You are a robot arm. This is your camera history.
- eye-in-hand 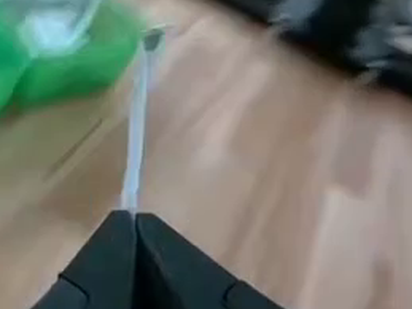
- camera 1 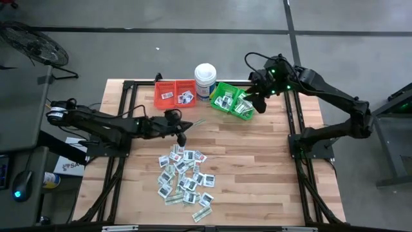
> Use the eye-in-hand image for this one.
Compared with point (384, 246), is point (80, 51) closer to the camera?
yes
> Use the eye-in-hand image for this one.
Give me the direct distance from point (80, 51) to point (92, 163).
It comes to 3.2 in.
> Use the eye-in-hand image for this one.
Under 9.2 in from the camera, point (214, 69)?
no
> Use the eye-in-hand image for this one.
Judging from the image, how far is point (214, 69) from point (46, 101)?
Best guess: 7.2 in.
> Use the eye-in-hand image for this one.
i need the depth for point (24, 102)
14.3 in.
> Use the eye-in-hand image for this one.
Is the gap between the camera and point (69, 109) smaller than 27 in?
yes
